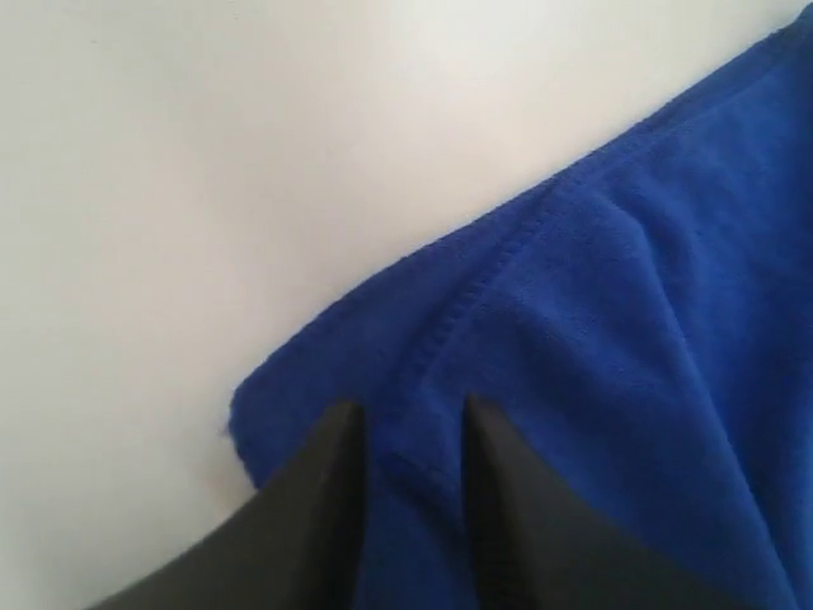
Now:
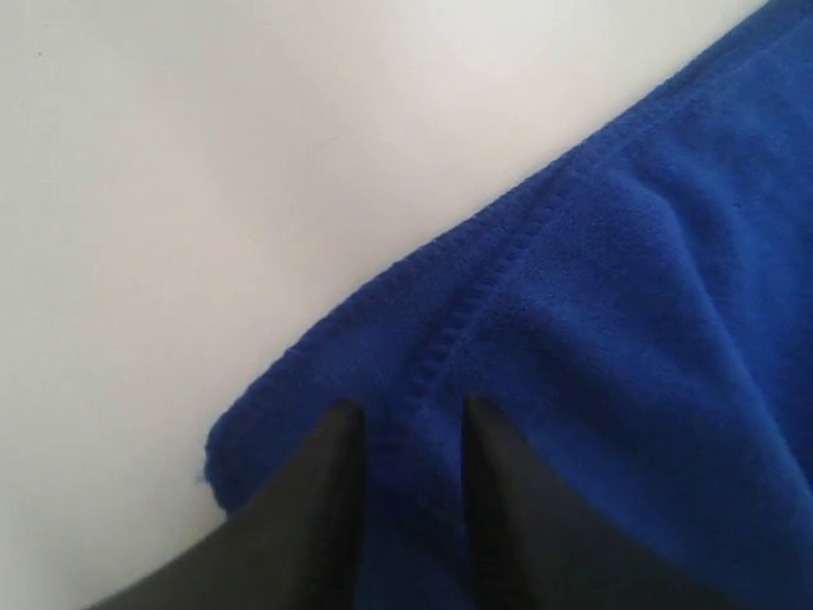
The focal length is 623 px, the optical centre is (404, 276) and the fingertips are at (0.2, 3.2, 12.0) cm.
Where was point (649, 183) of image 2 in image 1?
[625, 206]
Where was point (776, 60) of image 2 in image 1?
[740, 109]
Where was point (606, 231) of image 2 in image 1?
[586, 245]
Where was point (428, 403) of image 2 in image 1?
[428, 380]
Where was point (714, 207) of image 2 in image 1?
[678, 232]
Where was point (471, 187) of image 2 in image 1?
[465, 199]
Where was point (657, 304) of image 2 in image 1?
[625, 310]
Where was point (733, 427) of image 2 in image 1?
[684, 417]
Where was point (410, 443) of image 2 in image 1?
[410, 413]
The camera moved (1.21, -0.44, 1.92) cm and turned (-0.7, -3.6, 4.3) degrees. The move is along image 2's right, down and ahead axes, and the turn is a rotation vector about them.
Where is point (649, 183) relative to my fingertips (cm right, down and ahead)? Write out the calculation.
In image 1: (625, 206)
Lens distortion: small
Corrected for the turn = (625, 206) rotated by (0.7, 3.6, -4.3) degrees = (664, 178)
Parallax in x = 664 - 649 = 15 px
Pixels from centre = 664 - 404 = 260 px
Depth = (focal length × move right - pixels from centre × move ahead) / parallax = (623 × 1.21 - 260 × 1.92) / 15 = (753.83 - 499.2) / 15 = 254.63 / 15 = 17.0 cm
Right of the camera = (x - centre x) × depth / focal length = (649 - 404) × 17.0 / 623 = 6.7 cm
Down from the camera = (y - centre y) × depth / focal length = (183 - 276) × 17.0 / 623 = -2.5 cm
From the fingertips = (right, down, depth) - fingertips = (6.7, -2.5, 17.0) - (0.2, 3.2, 12.0) = (6.5, -5.7, 5.0) cm
Between the fingers? no
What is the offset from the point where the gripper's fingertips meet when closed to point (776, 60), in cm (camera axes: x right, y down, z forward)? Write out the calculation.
In image 1: (740, 109)
Lens distortion: small
Corrected for the turn = (740, 109) rotated by (0.7, 3.6, -4.3) degrees = (779, 67)
Parallax in y = 67 - 60 = 7 px, too small to triangulate
Depth by eye ≈ 19.2 cm
Right of the camera ≈ 11.3 cm
Down from the camera ≈ -6.6 cm
From the fingertips = (right, down, depth) - fingertips = (11.3, -6.6, 19.2) - (0.2, 3.2, 12.0) = (11.1, -9.8, 7.2) cm
Between the fingers? no
